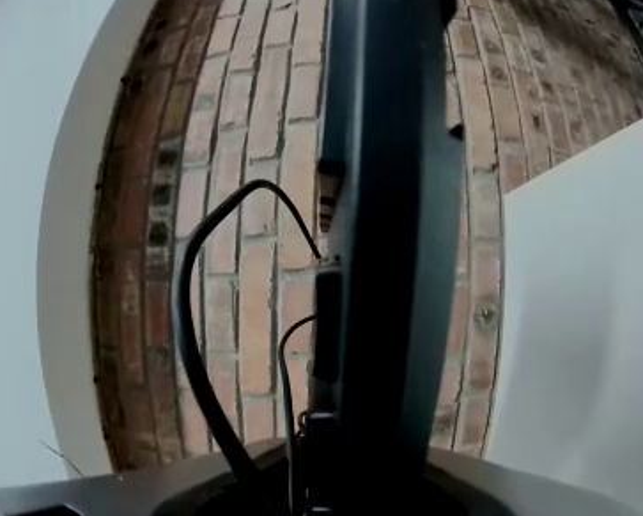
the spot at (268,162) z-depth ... 0.490 m
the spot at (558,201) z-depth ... 0.304 m
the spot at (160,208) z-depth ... 0.493 m
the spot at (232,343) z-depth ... 0.451 m
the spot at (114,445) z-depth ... 0.436 m
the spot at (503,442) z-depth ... 0.343 m
